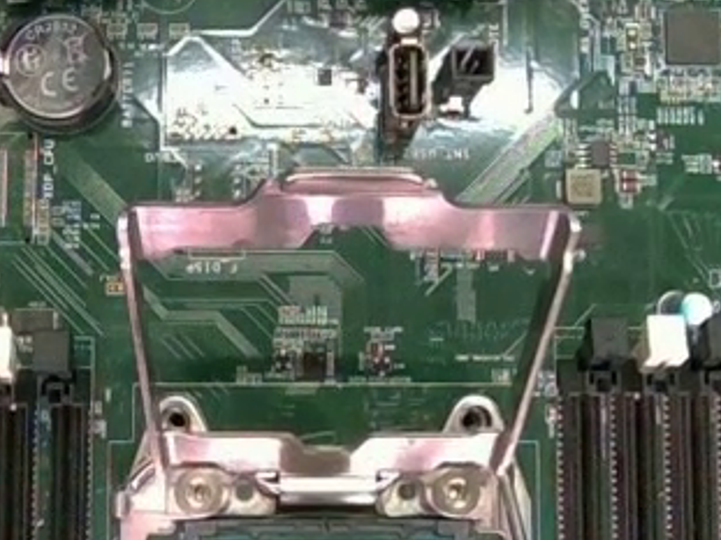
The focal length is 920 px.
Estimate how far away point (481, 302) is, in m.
0.173
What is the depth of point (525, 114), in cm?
17.6
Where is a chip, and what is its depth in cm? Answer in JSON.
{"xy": [689, 26], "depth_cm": 17.7}
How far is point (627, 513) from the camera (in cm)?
16.6
